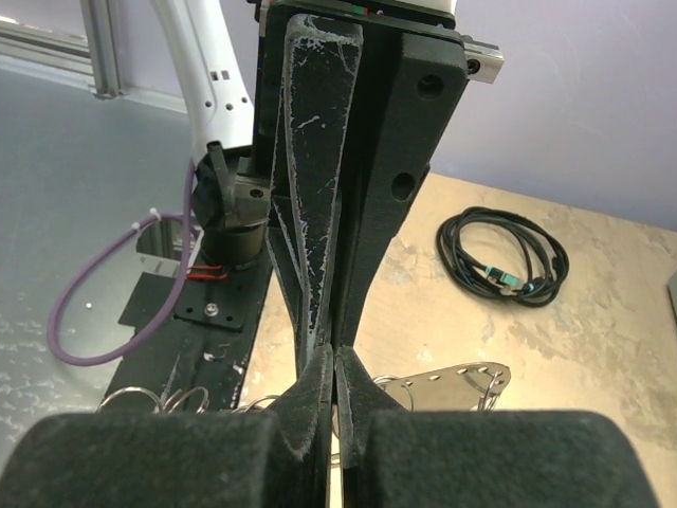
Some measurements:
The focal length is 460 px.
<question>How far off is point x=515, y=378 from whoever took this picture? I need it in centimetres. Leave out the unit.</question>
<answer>49.7</answer>
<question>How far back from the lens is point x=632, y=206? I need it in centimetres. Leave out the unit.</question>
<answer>76.7</answer>
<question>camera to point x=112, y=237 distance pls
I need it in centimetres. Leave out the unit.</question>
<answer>50.7</answer>
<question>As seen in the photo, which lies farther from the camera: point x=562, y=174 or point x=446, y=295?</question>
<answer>point x=562, y=174</answer>
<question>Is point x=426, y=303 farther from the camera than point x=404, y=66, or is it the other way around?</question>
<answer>point x=426, y=303</answer>
